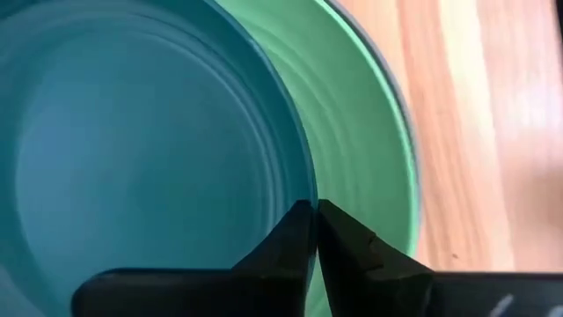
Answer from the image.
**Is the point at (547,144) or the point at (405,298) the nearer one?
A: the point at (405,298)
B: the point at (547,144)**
A: the point at (405,298)

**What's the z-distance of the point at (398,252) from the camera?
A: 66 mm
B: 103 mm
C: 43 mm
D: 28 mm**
A: 66 mm

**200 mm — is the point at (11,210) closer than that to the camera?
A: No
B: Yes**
B: Yes

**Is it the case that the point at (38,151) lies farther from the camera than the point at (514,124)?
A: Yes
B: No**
B: No

